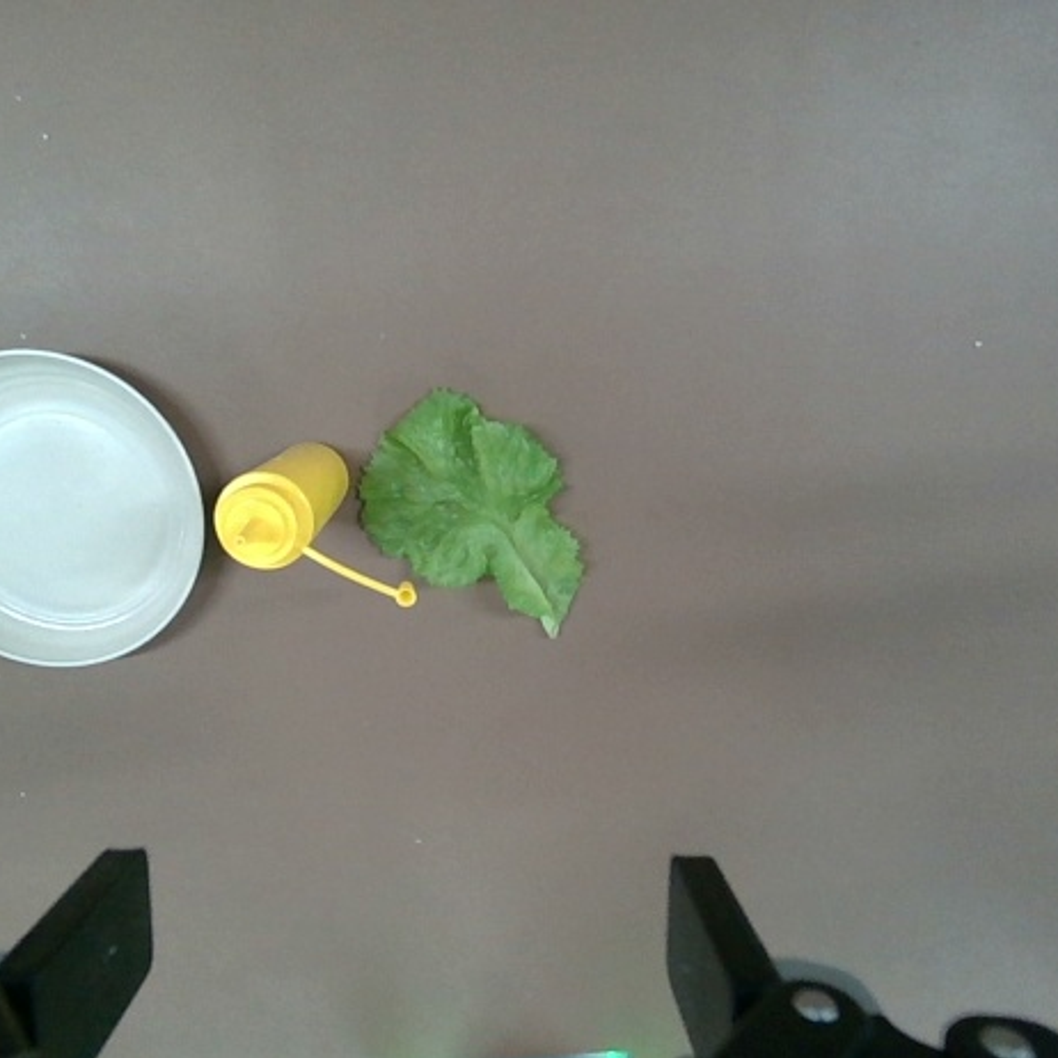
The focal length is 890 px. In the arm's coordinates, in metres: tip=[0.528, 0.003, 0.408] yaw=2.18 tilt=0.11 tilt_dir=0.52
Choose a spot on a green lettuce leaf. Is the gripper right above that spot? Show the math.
Green lettuce leaf: at (456, 486)
Going straight down, the gripper lands at: (456, 509)
Gap right in the image ≈ 0.000 m
Gap up in the image ≈ 0.014 m
Image right, in the arm's axes = (cos(yaw), sin(yaw)) = (cos(2.18), sin(2.18)) = (-0.572, 0.820)
Image up, in the arm's axes = (-sin(yaw), cos(yaw)) = (-0.820, -0.572)
Move = gap right × image right + gap up × image up = 0.000 × (-0.572, 0.820) + 0.014 × (-0.820, -0.572) = (-0.011, -0.008) m
Goal = tip + move = (0.528, 0.003) + (-0.011, -0.008) = (0.517, -0.005) m
Length of the move = √((-0.011)² + (-0.008)²) = 0.014 m
Lined up (within 0.02 m)? 0.014 < 0.02, so yes
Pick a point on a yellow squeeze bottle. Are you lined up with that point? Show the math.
Yellow squeeze bottle: at (278, 504)
Going straight down, the gripper lands at: (456, 509)
Gap right in the image ≈ -0.080 m
Gap up in the image ≈ 0.027 m
Image right, in the arm's axes = (cos(yaw), sin(yaw)) = (cos(2.18), sin(2.18)) = (-0.572, 0.820)
Image up, in the arm's axes = (-sin(yaw), cos(yaw)) = (-0.820, -0.572)
Move = gap right × image right + gap up × image up = -0.080 × (-0.572, 0.820) + 0.027 × (-0.820, -0.572) = (0.024, -0.081) m
Goal = tip + move = (0.528, 0.003) + (0.024, -0.081) = (0.552, -0.078) m
Length of the move = √(0.024² + (-0.081)²) = 0.084 m
Lined up (within 0.02 m)? 0.084 ≥ 0.02, so no
